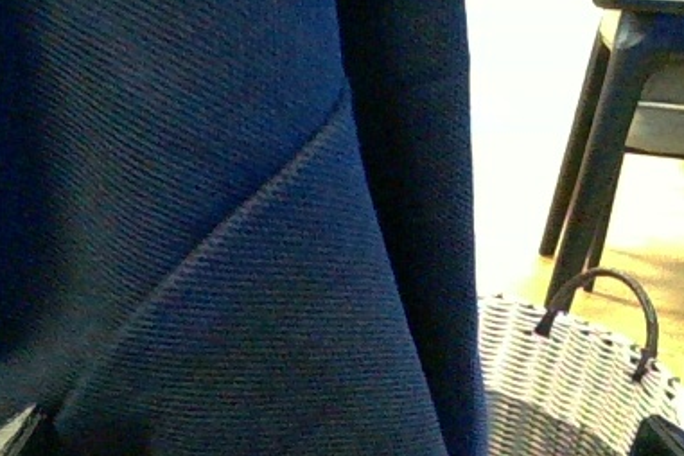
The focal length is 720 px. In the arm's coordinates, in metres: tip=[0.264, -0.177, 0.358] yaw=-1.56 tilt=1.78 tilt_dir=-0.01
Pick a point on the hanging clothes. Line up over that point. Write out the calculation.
Hanging clothes: at (142, 219)
Where the gripper would land: (337, 430)
Error right in the picture ≈ -0.022 m
Error up in the picture ≈ -0.012 m (as if seen from straight overhead; perspective puts the point's pixel above the landing spot)
Picture right, in the arm's axes = (cos(yaw), sin(yaw)) = (cos(-1.56), sin(-1.56)) = (0.011, -1.000)
Picture up, in the arm's axes = (-sin(yaw), cos(yaw)) = (1.000, 0.011)
Move = error right × picture right + error up × picture up = -0.022 × (0.011, -1.000) + (-0.012) × (1.000, 0.011) = (-0.012, 0.022) m
Goal = tip + move = (0.264, -0.177) + (-0.012, 0.022) = (0.252, -0.155) m
Distance to move = √((-0.012)² + 0.022²) = 0.025 m
Lined up before the move (within 0.02 m)? 0.025 ≥ 0.02, so no
